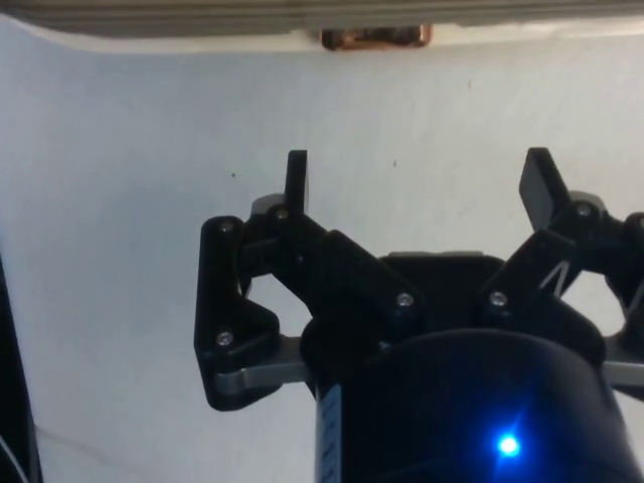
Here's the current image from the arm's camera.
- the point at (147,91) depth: 16.5 inches
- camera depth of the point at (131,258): 19.3 inches
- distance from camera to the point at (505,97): 16.2 inches
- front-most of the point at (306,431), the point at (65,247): the point at (65,247)
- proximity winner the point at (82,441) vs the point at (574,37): the point at (574,37)
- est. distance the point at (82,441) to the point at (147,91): 14.5 inches
